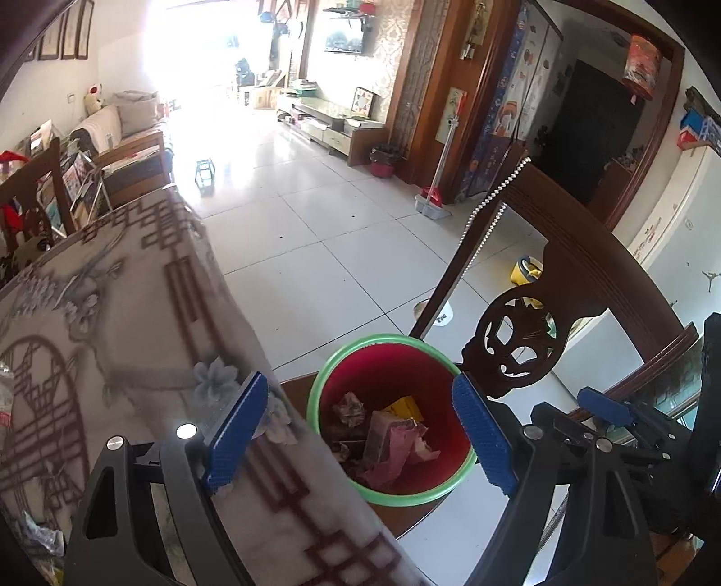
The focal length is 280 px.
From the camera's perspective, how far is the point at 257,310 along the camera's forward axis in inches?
46.41

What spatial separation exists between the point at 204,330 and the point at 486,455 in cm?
30.2

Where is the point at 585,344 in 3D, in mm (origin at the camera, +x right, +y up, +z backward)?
(1088, -195, -1003)

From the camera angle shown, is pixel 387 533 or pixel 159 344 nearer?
pixel 387 533

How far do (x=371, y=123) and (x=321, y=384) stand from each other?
8.172ft

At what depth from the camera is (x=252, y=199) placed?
1737 mm

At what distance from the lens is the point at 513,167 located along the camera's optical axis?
0.343 metres

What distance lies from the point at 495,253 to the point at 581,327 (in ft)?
2.906

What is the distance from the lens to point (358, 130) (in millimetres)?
2053

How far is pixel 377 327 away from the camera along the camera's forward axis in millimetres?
1230

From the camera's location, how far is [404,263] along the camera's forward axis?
1536mm

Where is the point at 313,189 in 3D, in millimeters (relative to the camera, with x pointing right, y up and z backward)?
(-350, 846, -1914)

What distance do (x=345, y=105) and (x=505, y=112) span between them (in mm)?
1694

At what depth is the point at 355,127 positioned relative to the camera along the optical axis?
203.6cm

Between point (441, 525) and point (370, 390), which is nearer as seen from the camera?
point (370, 390)

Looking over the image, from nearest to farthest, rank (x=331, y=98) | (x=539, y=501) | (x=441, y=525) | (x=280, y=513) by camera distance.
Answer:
1. (x=539, y=501)
2. (x=280, y=513)
3. (x=441, y=525)
4. (x=331, y=98)

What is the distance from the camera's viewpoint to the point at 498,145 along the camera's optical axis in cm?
194.3

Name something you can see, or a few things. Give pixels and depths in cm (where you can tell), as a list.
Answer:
- chair [563, 289]: 33.6 cm
- trash [384, 437]: 40.6 cm
- tabletop [113, 316]
